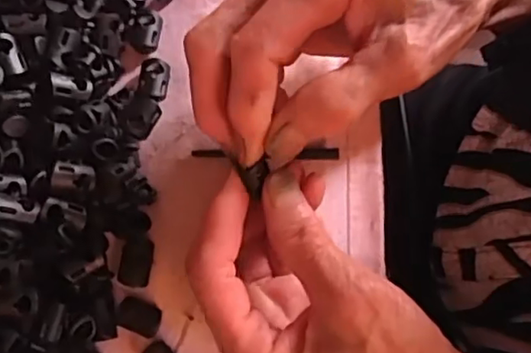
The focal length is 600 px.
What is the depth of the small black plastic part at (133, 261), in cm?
28.0
